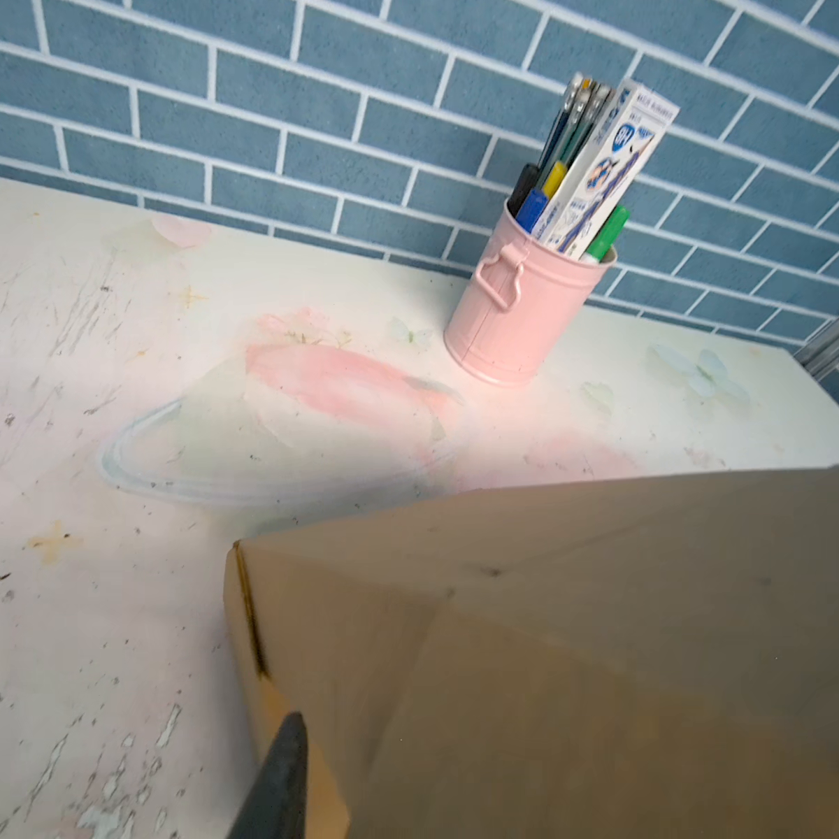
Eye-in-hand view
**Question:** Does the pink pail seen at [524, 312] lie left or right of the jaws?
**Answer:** Going by the photo, right.

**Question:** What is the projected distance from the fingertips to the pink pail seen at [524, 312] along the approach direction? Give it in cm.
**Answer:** It's 32.5 cm.

